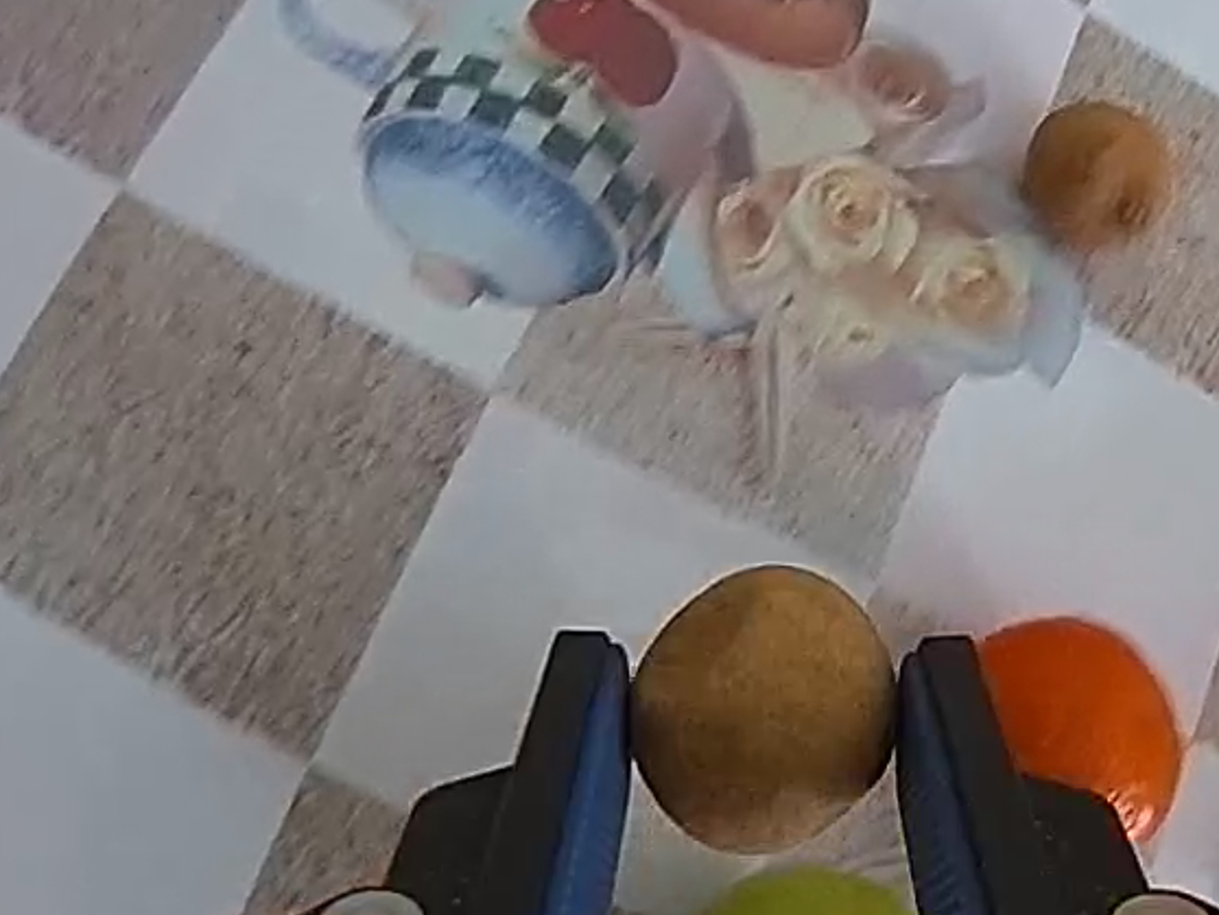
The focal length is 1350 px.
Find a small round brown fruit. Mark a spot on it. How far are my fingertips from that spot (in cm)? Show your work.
Where the fingertips would meet: at (743, 667), depth ≈ 13.1 cm
Small round brown fruit: at (1093, 164), depth ≈ 22.0 cm
Forward = object depth − fingertip depth = 22.0 − 13.1 = 8.9 cm
Right of the fingertips ≈ 5.9 cm
Down from the fingertips ≈ -6.0 cm
Straight-line distance = √(forward² + right² + down²) = √(8.9² + 5.9² + (-6.0)²) = 12.2 cm
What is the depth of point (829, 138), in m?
0.230
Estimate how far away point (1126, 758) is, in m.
0.178
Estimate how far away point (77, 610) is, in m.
0.169
